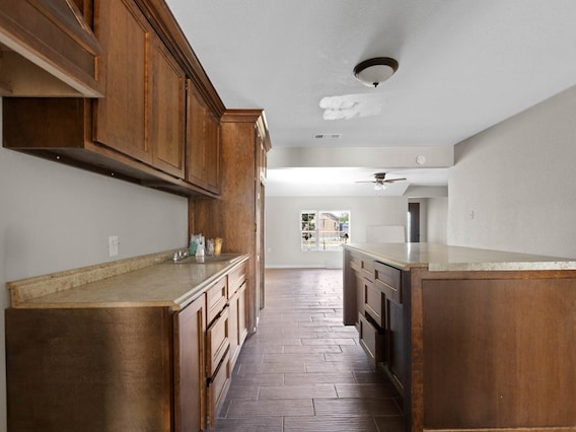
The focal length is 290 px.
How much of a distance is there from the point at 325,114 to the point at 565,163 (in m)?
2.36

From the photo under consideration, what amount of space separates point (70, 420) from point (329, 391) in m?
1.57

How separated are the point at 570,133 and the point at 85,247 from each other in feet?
12.9

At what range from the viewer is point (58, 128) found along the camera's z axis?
1.12 meters

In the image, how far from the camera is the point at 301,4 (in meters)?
1.65

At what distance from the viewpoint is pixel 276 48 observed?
2.07m

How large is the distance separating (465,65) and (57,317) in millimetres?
2973

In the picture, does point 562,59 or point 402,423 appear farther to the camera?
point 562,59

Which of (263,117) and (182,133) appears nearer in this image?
(182,133)

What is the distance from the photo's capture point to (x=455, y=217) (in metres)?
4.66

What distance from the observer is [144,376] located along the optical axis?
1158mm

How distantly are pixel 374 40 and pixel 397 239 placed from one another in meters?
6.88

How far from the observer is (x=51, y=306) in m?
1.15

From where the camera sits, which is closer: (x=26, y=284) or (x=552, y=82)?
(x=26, y=284)

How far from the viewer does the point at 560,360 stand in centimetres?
159

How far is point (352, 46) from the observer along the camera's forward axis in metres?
2.03

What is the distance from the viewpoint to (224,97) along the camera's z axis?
289 cm

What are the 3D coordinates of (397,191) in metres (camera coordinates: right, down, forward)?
(2.91, -0.66, 7.80)

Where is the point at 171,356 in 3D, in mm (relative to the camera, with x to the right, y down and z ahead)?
(-457, 555, 1170)

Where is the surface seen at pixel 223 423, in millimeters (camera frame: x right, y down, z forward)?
(-395, 1278, 1821)

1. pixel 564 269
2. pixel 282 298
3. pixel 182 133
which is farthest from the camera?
pixel 282 298

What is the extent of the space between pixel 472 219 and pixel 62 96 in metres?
4.75

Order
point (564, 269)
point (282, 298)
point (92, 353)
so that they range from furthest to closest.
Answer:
point (282, 298), point (564, 269), point (92, 353)
